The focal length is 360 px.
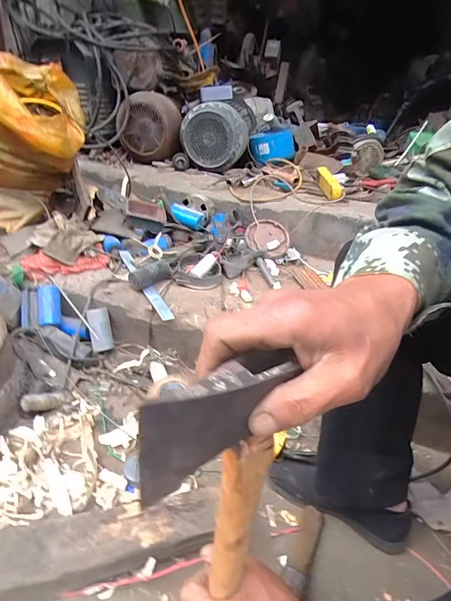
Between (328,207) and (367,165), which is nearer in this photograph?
(328,207)

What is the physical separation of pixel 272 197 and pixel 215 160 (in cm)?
35.5

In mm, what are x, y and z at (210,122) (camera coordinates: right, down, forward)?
(-59, -705, 1415)

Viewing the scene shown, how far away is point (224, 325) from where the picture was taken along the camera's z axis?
0.680 feet

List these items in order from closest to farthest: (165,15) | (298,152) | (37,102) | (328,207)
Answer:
1. (37,102)
2. (328,207)
3. (298,152)
4. (165,15)

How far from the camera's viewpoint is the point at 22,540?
0.499m

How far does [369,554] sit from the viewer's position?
60.0 cm

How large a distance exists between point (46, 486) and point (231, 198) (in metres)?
1.036

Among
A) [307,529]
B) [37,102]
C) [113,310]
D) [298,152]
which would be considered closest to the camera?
[307,529]

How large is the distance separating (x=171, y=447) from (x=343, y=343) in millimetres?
109

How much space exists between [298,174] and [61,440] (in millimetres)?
1213

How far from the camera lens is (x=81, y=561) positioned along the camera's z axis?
0.482 meters

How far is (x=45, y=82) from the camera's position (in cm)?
107.8

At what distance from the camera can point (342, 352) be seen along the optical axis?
0.673 ft

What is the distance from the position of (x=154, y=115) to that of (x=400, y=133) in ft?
4.997

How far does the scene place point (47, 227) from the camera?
1.042 m

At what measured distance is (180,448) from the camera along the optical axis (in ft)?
0.615

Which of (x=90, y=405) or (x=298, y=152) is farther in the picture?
(x=298, y=152)

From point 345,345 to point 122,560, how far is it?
1.611 ft

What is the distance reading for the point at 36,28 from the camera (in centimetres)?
157.5

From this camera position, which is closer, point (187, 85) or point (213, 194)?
point (213, 194)

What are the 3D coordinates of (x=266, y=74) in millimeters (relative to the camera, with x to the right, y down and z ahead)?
(259, -1417, 2247)

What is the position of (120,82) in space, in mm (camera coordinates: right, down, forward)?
(-446, -924, 1520)
